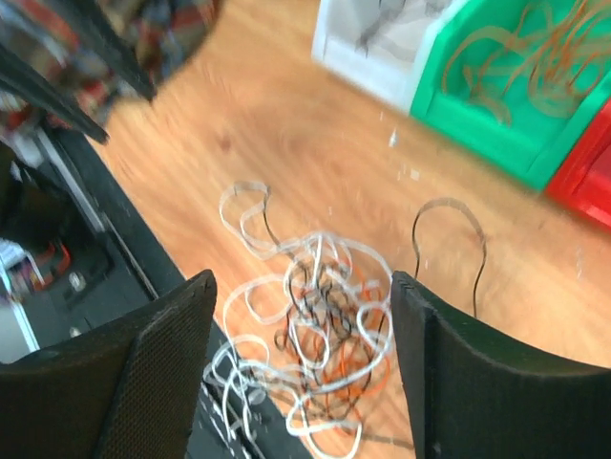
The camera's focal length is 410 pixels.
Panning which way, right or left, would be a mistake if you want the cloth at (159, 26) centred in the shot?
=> Right
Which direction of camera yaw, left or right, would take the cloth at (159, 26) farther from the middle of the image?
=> Right
